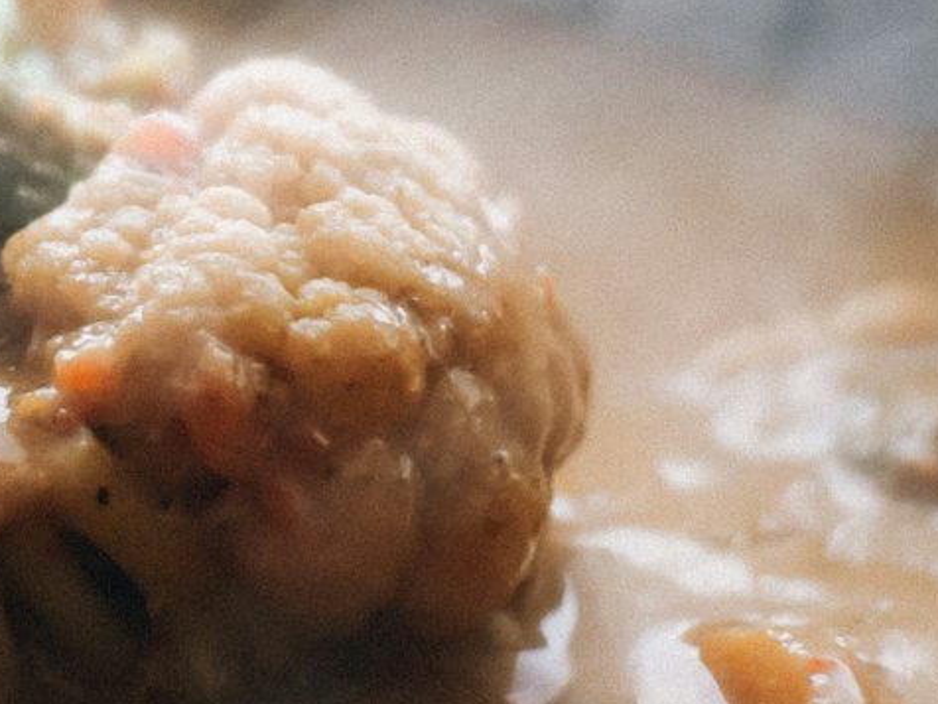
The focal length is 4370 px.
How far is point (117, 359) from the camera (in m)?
0.311
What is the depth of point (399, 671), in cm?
32.5
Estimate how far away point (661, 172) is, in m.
0.418
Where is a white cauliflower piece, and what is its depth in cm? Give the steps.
Location: (306, 355)
Endpoints: (125, 139), (511, 594)
Size in the image = √((511 - 125)² + (594 - 139)²) = 597 px
Actual size ≈ 4.3 cm
Depth = focal length × actual size / size in the image = 4370 × 4.3 / 597 = 31.5 cm
